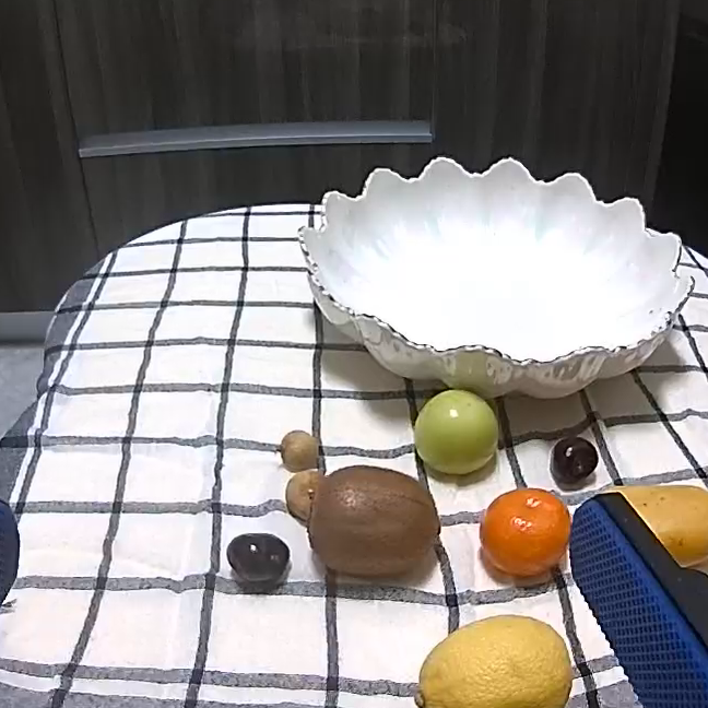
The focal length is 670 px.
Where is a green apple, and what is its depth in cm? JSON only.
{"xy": [455, 429], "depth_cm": 35.5}
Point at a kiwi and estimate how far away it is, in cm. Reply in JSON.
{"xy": [372, 521], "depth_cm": 29.3}
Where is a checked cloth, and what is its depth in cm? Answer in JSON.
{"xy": [170, 393], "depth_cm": 44.2}
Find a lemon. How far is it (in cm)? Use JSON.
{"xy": [496, 677], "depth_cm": 21.3}
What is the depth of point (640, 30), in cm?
91.6
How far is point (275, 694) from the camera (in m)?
0.26
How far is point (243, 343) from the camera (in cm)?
48.8
